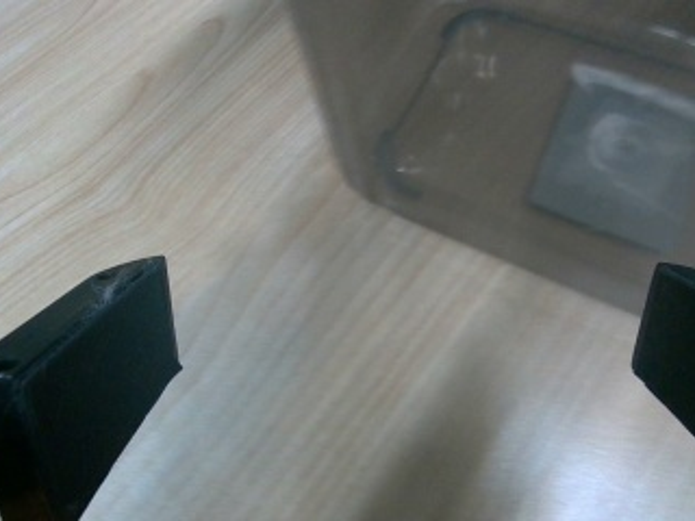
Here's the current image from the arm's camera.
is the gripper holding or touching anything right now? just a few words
nothing, the jaws are empty
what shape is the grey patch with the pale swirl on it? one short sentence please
it looks roughly square or rectangular.
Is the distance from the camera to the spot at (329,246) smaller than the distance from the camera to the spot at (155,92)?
yep
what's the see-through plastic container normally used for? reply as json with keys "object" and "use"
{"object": "see-through plastic container", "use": "storing or holding things"}
